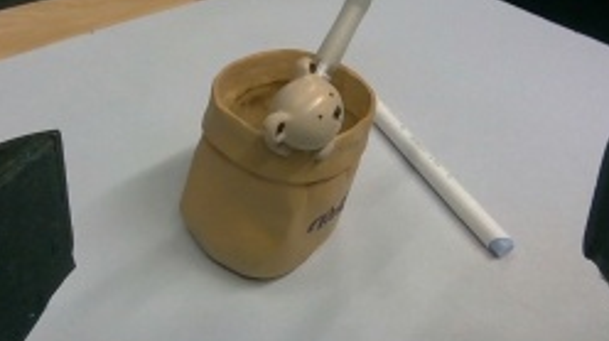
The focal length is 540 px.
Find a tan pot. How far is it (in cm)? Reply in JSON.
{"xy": [263, 199], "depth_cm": 21.6}
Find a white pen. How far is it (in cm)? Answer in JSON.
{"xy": [470, 212], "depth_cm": 29.1}
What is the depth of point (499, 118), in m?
0.390
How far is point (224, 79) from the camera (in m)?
0.233
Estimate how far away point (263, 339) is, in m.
0.222
